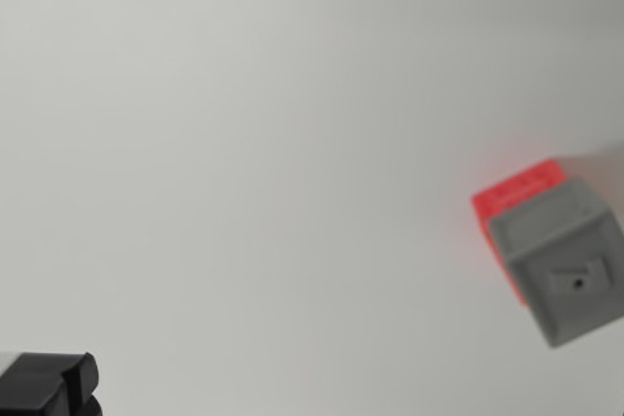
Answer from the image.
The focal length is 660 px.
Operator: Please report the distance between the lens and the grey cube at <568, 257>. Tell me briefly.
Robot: 30.9 centimetres from the camera.
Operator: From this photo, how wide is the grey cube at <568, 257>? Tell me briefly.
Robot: That'd be about 5.4 centimetres.
